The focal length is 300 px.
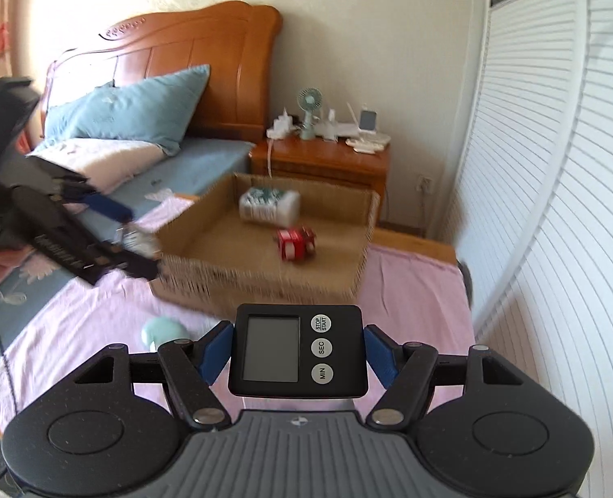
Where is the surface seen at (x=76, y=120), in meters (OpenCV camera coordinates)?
(-1.056, -0.609, 1.001)

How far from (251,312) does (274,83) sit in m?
1.300

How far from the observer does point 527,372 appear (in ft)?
1.288

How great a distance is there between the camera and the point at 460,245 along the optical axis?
1.040 meters

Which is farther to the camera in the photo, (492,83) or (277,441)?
(492,83)

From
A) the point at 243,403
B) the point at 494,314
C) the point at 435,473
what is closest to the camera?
the point at 435,473

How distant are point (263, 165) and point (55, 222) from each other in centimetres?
91.8

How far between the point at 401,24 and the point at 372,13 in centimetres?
12.2

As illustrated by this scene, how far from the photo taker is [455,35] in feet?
2.915

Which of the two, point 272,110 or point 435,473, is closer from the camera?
point 435,473

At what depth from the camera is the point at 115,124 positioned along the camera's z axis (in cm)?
95.6

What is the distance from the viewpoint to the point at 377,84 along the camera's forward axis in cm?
111.0

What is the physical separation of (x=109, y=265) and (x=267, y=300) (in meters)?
0.164

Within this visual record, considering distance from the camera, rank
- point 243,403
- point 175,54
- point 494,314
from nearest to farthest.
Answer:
1. point 243,403
2. point 494,314
3. point 175,54

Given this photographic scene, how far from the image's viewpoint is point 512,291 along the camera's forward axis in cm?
52.5

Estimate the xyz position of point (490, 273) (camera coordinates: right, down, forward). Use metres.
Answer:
(0.512, 0.064, 0.728)

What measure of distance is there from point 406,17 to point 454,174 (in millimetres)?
722

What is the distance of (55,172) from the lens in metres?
0.187

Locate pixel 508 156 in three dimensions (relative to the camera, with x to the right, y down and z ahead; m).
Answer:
(0.568, -0.265, 0.682)

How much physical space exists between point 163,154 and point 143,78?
575 mm

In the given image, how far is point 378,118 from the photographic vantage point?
1.192 metres

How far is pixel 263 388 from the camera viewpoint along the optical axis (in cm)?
10.6
